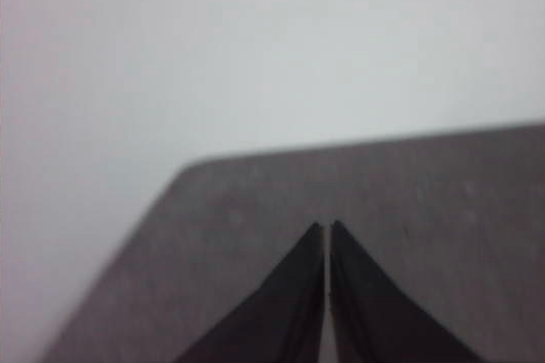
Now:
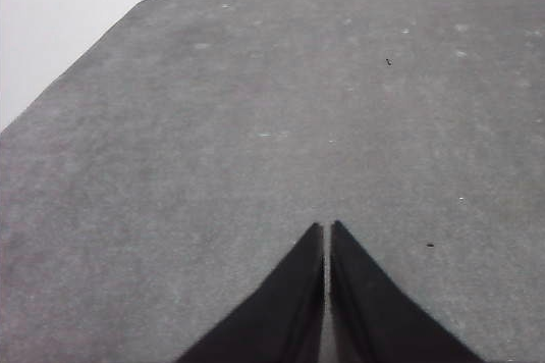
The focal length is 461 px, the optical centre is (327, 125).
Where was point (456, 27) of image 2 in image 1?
[465, 188]
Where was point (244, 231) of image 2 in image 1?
out of view
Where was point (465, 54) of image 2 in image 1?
[475, 220]
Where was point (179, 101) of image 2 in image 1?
[219, 284]
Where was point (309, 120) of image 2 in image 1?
hidden
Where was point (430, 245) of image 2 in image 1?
out of view
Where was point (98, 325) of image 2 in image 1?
out of view
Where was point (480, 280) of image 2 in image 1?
out of view
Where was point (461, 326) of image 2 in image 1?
out of view
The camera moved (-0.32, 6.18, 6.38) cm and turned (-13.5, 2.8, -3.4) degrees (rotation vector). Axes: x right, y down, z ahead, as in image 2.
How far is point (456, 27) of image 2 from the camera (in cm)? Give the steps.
Match in image 1: (465, 188)
Lens distortion: small
Without the rotation = (465, 188) rotated by (13.5, -2.8, 3.4) degrees = (439, 86)
Parallax in y = 86 − 27 = 59 px
Pixels from centre = 86 − 125 = -39 px
Depth = (focal length × move down − pixels from centre × move ahead) / parallax = (461 × 6.18 − (-39) × 6.38) / 59 = (2848.98 − (-248.82)) / 59 = 3097.8 / 59 = 52.5 cm
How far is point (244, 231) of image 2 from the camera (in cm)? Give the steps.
Match in image 1: out of view, so can't triangulate
Depth ≈ 28.4 cm
